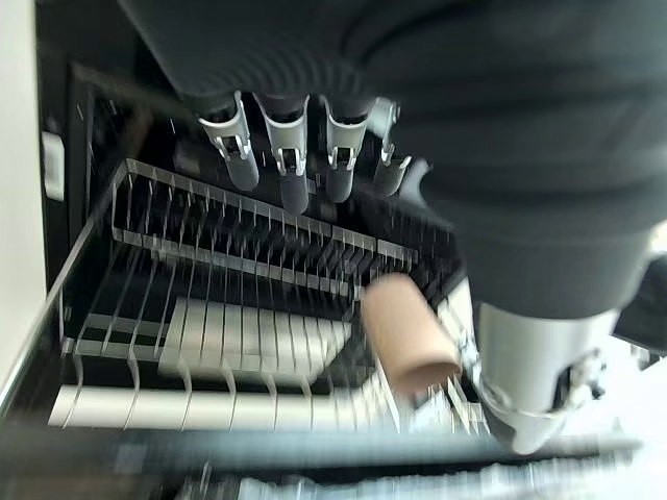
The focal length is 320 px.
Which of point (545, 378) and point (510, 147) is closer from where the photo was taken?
point (510, 147)

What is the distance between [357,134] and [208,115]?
0.06m

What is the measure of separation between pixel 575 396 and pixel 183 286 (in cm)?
43.9

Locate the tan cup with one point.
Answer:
(408, 334)

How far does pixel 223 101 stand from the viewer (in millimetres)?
108

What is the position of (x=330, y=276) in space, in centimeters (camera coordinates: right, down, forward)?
(-1.6, 1.3, 54.1)

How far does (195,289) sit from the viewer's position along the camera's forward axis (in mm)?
436

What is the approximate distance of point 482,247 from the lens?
6.4 centimetres

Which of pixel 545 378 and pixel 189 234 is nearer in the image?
pixel 545 378

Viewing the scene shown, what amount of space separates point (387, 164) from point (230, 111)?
72 millimetres

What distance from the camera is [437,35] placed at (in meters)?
0.05

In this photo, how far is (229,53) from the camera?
63mm

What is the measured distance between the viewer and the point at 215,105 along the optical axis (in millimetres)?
110

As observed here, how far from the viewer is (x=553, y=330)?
6.7 cm

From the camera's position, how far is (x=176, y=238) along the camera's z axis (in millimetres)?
443

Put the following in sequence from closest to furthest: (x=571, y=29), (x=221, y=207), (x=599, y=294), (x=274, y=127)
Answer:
(x=571, y=29), (x=599, y=294), (x=274, y=127), (x=221, y=207)

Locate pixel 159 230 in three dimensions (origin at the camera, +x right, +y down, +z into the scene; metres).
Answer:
(-0.238, -0.050, 0.431)

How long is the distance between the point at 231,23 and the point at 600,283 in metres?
0.08
